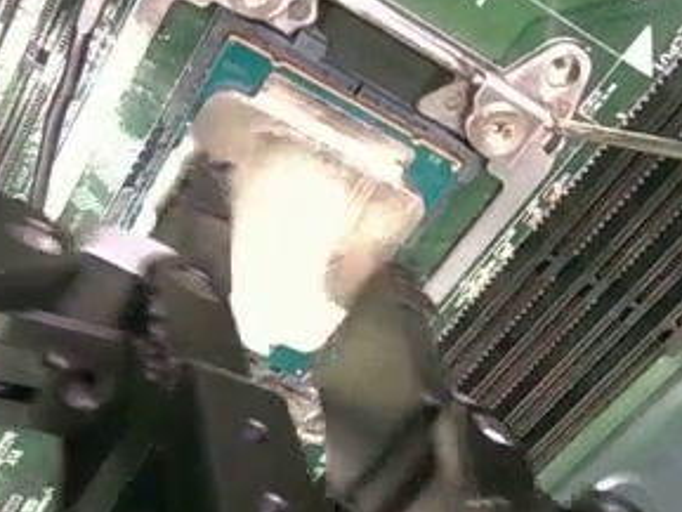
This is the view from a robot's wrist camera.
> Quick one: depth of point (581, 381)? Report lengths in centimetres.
Its depth is about 19.5 centimetres.
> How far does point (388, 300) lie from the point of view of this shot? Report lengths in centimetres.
It's roughly 15.4 centimetres from the lens.
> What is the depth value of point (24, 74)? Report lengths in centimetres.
It's about 15.2 centimetres away.
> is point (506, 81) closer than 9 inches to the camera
yes
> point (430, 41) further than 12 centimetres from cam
yes
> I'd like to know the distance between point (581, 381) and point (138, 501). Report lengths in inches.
Best guess: 5.0 inches.
